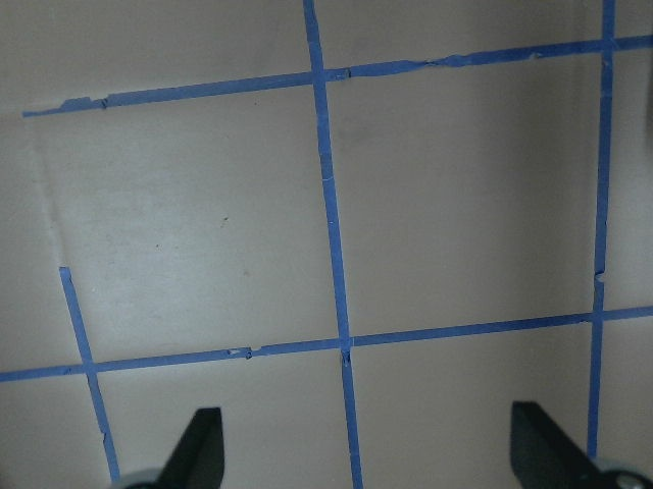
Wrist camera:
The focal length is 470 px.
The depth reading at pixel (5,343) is 0.445 m.
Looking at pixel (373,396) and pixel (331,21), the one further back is pixel (373,396).
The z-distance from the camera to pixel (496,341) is 0.450 m.
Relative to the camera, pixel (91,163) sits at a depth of 0.405 m.
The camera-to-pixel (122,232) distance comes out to 0.420 m.
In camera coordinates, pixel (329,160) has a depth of 0.406 m.
